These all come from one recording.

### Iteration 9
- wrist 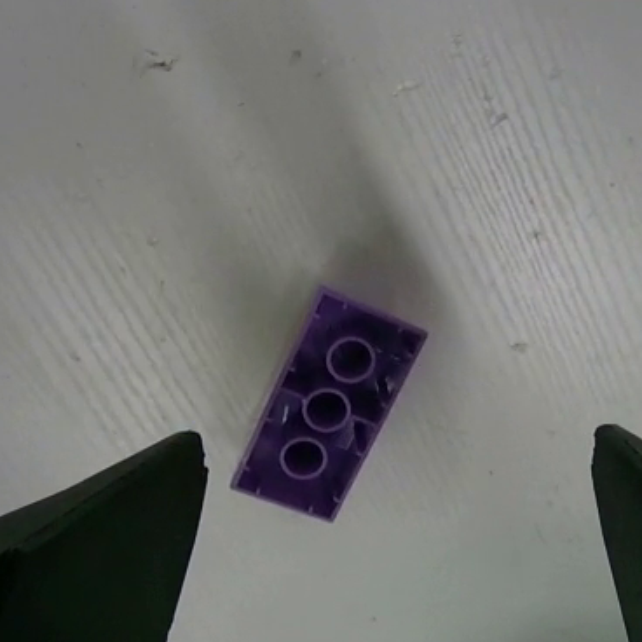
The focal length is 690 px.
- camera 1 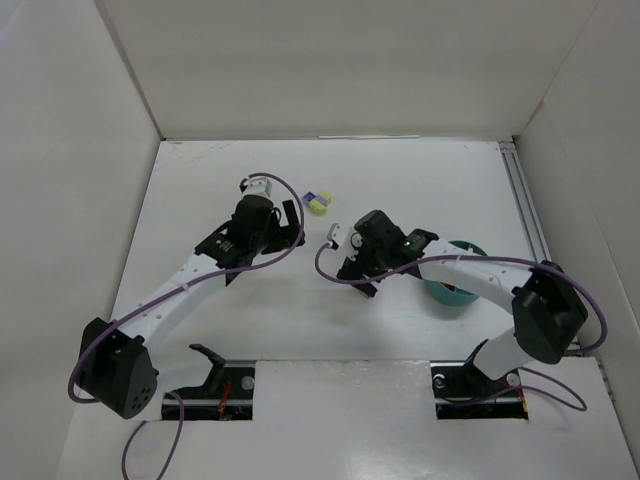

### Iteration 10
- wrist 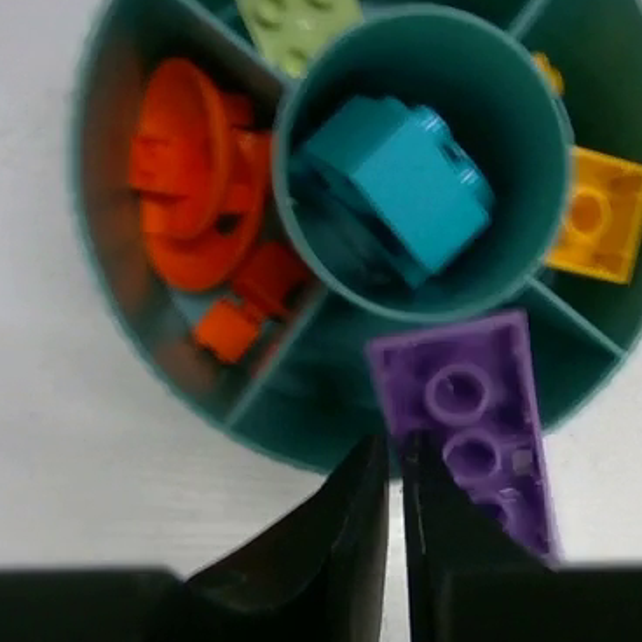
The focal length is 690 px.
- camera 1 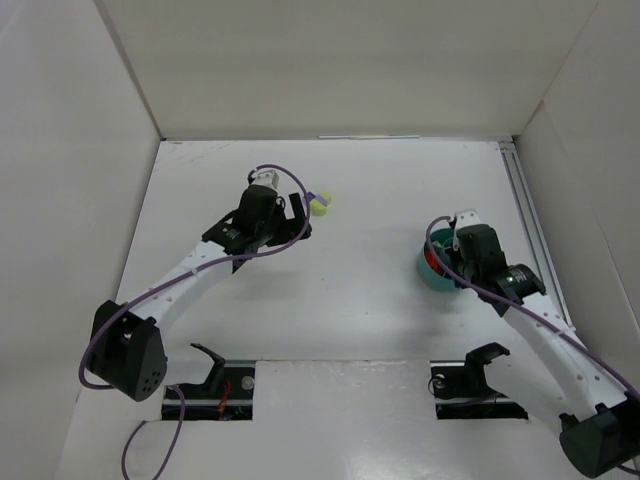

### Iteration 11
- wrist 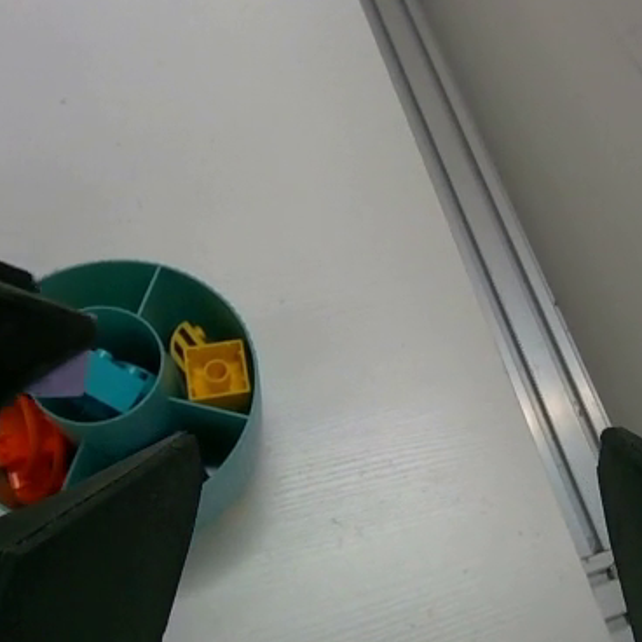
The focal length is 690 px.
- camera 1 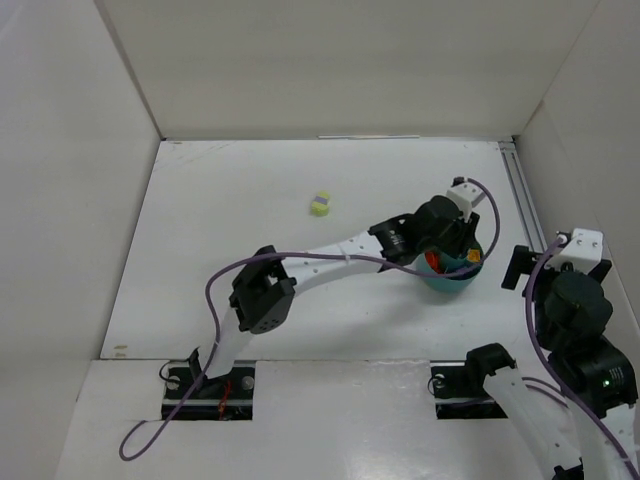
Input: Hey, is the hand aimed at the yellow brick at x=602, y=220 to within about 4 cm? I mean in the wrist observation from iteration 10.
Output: nope
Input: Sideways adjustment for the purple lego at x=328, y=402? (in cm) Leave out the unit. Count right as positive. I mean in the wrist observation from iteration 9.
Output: -2.0
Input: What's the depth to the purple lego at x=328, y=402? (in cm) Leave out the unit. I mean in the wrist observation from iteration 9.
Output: 19.1
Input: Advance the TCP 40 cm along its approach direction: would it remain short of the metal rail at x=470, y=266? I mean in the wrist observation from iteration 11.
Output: nope
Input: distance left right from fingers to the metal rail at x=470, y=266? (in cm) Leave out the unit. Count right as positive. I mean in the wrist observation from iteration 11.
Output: +4.5
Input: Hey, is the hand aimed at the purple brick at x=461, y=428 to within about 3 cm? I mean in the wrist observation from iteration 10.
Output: yep
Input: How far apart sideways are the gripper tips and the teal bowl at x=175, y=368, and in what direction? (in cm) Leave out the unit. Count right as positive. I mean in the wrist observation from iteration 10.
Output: -5.6
